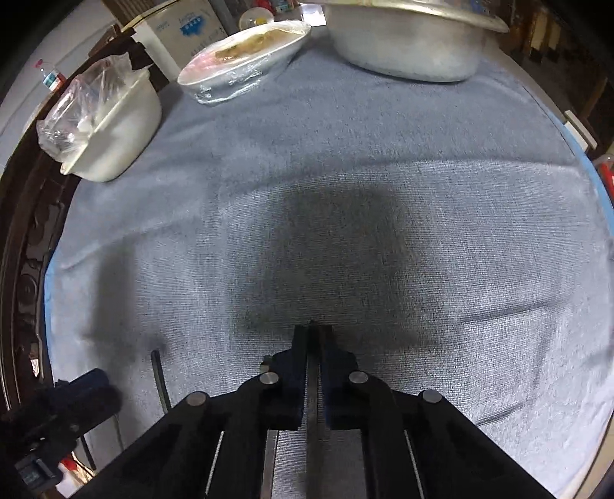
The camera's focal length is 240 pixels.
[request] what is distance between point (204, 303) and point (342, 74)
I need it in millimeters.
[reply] ~226 millimeters
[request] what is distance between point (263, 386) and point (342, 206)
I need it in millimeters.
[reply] ~101 millimeters
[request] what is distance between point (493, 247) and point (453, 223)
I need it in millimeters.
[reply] ~29 millimeters
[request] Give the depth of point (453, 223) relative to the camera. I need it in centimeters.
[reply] ~11.4 centimeters
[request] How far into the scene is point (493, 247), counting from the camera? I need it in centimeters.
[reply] ~10.5 centimeters
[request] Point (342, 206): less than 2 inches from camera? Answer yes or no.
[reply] No
